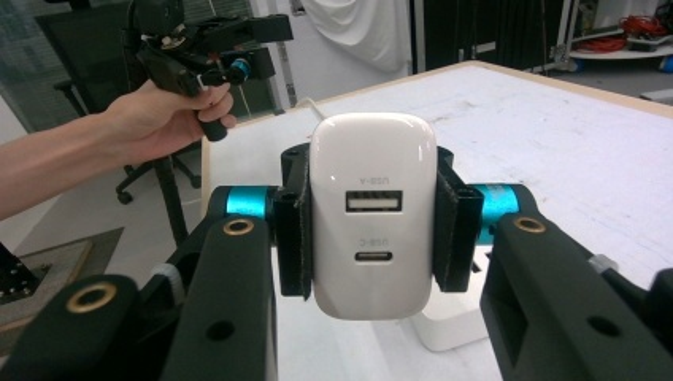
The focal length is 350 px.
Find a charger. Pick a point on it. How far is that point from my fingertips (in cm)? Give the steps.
Where the fingertips would meet: pixel (363, 209), depth ≈ 11.2 cm
Charger: pixel (373, 210), depth ≈ 9.1 cm
Forward = object depth − fingertip depth = 9.1 − 11.2 = -2.1 cm
Right of the fingertips ≈ 0.1 cm
Down from the fingertips ≈ -0.1 cm
Total distance = √(forward² + right² + down²) = √((-2.1)² + 0.1² + (-0.1)²) = 2.1 cm
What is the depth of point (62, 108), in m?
2.180
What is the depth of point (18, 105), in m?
2.114
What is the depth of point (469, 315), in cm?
18.7
